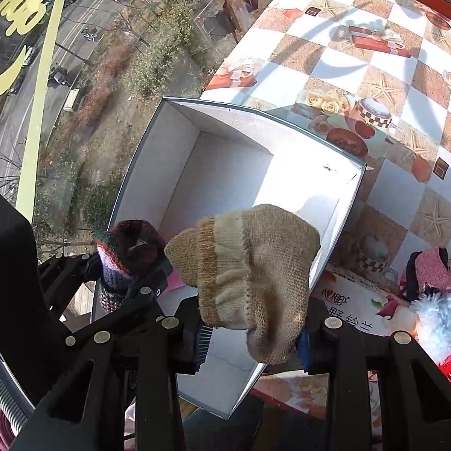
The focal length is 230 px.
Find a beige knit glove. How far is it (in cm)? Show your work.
Pixel: (251, 273)
Endpoints: (209, 327), (290, 212)
Span in the image = √((290 - 209)² + (327 - 212)²) = 141 px
Actual span ≈ 5.7 cm
Depth = focal length · actual span / span in the image = 230 · 5.7 / 141 = 9.3 cm
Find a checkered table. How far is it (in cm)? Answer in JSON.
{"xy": [383, 55], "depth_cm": 23.2}
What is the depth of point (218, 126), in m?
0.248
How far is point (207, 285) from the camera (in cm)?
8.5
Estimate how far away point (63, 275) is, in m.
0.122
